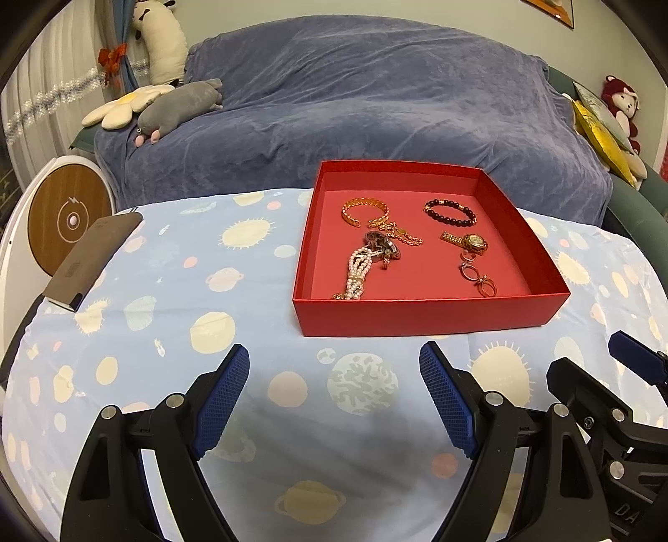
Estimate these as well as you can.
the red box seen at (x=422, y=313) z distance from camera = 17.7 cm
the jewelry seen at (x=368, y=267) distance to camera = 24.0 cm
viewer distance to the spot at (x=276, y=267) = 25.9 cm
